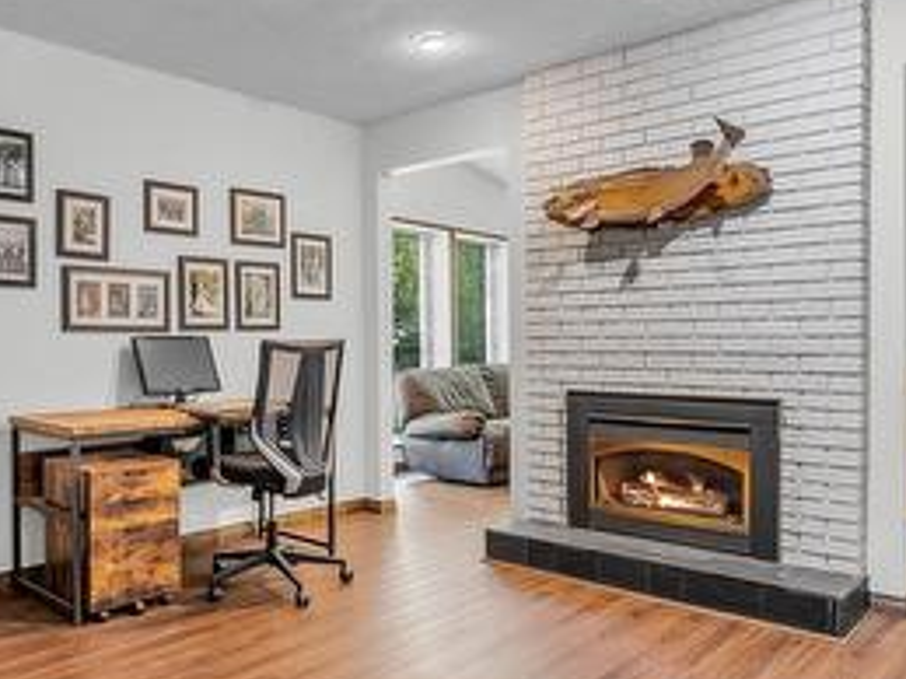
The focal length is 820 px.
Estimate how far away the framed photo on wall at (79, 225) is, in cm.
402.3
